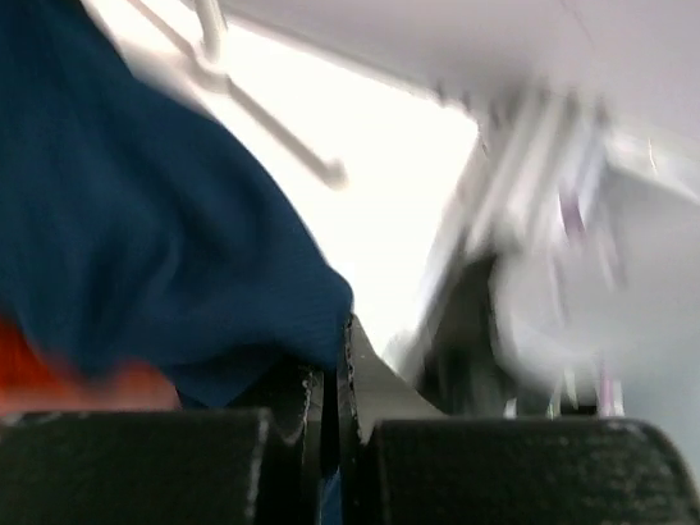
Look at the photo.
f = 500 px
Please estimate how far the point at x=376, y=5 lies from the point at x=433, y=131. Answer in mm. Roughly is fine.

147

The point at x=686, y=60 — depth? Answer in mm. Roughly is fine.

419

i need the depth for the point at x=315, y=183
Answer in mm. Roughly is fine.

460

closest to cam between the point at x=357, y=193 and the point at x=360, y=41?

point at x=357, y=193

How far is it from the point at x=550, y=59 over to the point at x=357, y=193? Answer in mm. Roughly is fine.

225

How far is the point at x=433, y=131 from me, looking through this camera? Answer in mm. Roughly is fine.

488

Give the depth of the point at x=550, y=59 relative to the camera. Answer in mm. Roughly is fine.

476

